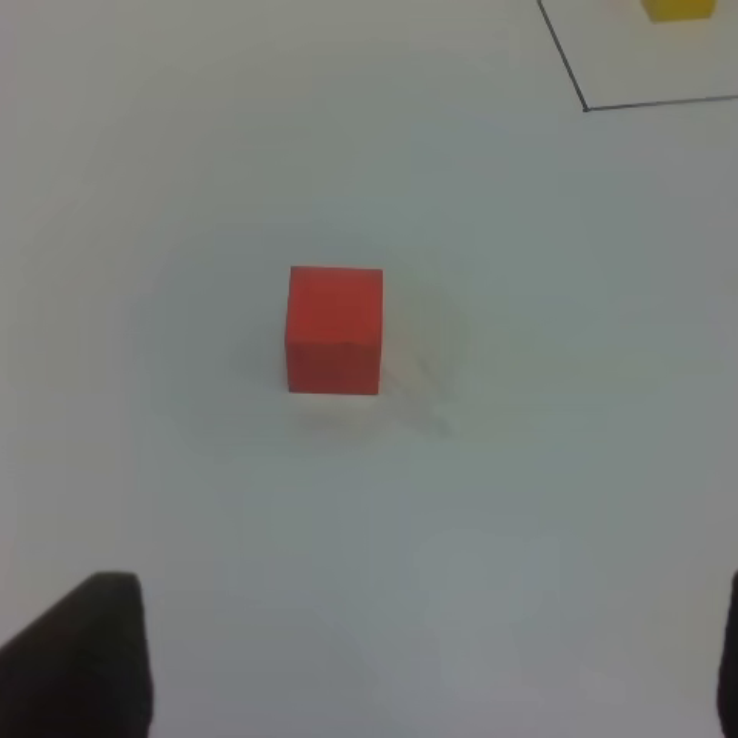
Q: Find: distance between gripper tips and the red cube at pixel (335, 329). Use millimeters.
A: My estimate: 204 millimeters.
